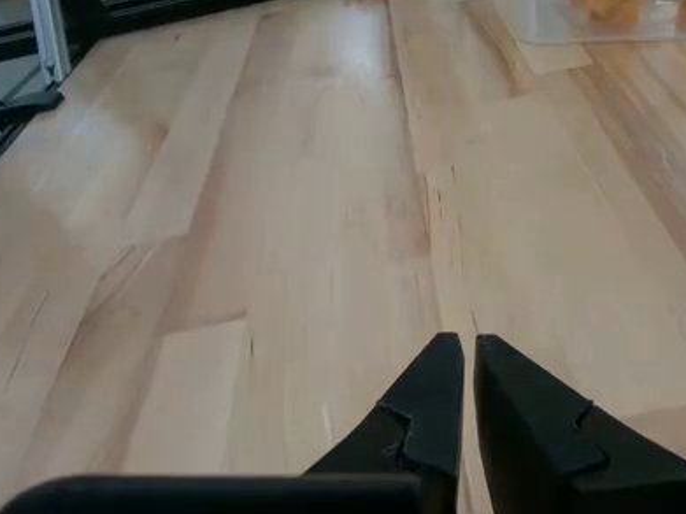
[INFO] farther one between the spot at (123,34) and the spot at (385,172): spot at (123,34)
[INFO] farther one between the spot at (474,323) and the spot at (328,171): spot at (328,171)
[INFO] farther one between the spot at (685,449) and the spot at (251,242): spot at (251,242)
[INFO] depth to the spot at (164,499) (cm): 3.6
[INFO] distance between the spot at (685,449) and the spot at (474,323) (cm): 9.5
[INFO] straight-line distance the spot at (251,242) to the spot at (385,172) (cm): 8.9
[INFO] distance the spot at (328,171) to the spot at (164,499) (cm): 33.4
